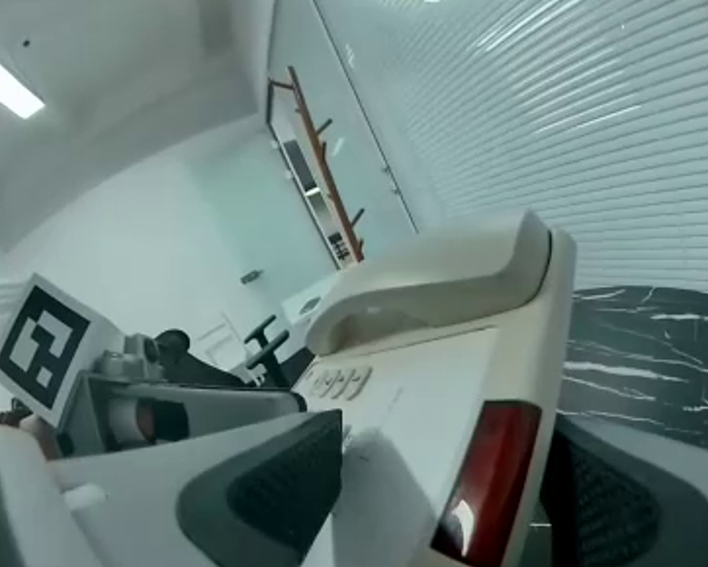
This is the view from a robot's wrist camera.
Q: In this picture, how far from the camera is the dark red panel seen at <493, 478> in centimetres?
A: 5.0 centimetres
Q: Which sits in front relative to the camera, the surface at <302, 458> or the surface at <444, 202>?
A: The surface at <302, 458>
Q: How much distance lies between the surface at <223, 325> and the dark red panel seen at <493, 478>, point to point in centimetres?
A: 348.3 centimetres
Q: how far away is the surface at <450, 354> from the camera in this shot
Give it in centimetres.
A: 8.9 centimetres
